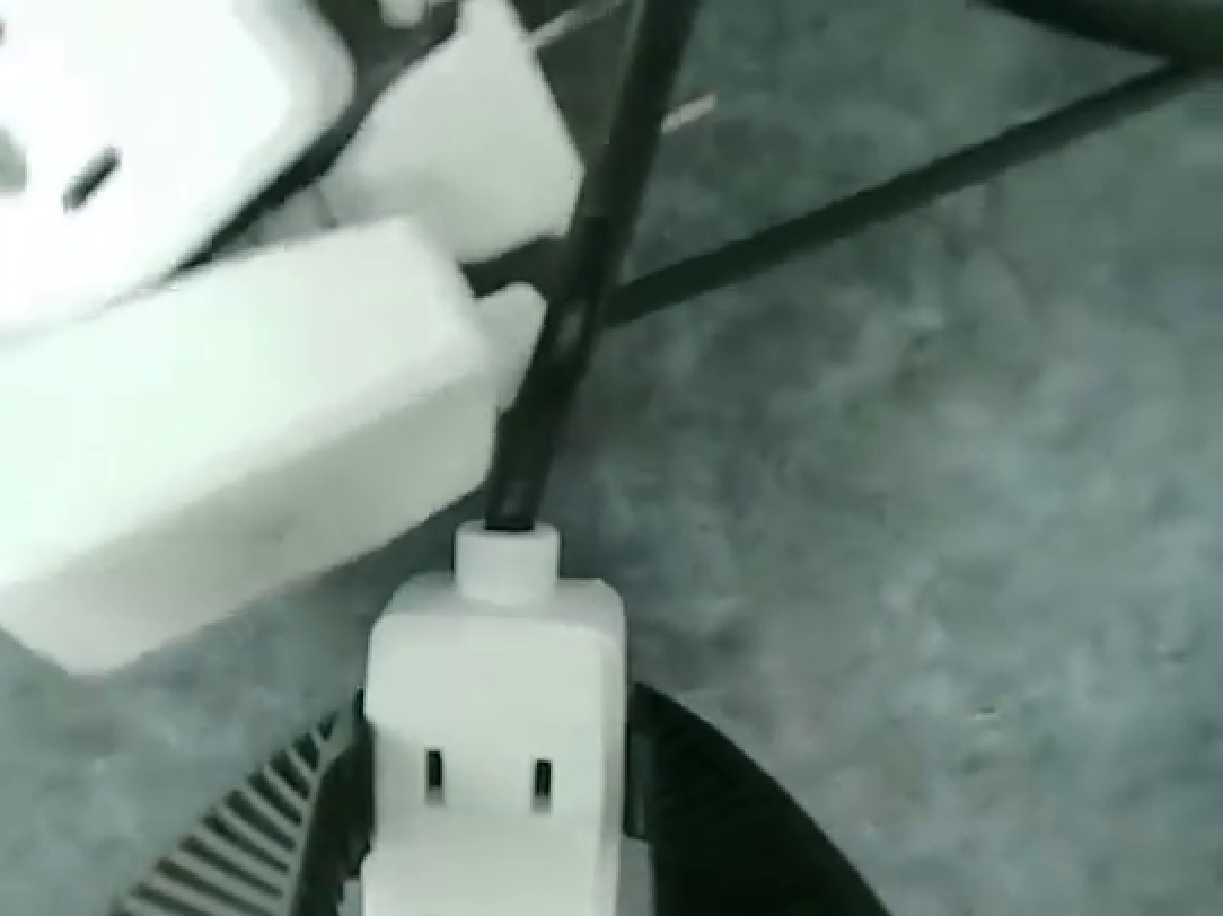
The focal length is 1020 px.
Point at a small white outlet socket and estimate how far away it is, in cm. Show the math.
Position in the image: (497, 847)
Endpoints: (373, 762), (625, 771)
Apparent size = √((625 - 373)² + (771 - 762)²) = 252 px
Real size ≈ 2.8 cm
Depth = focal length × real size / apparent size = 1020 × 2.8 / 252 = 11.3 cm
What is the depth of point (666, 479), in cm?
13.7
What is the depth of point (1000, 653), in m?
0.14
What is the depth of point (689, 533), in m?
0.14
